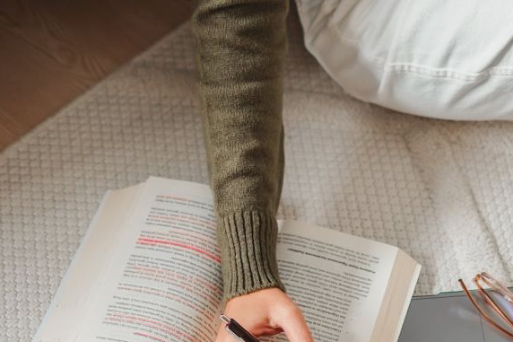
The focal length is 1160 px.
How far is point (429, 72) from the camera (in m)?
1.217
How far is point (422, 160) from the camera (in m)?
1.342
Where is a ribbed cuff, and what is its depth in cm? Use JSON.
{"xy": [248, 252], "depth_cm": 113.7}
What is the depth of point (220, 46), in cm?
116.2
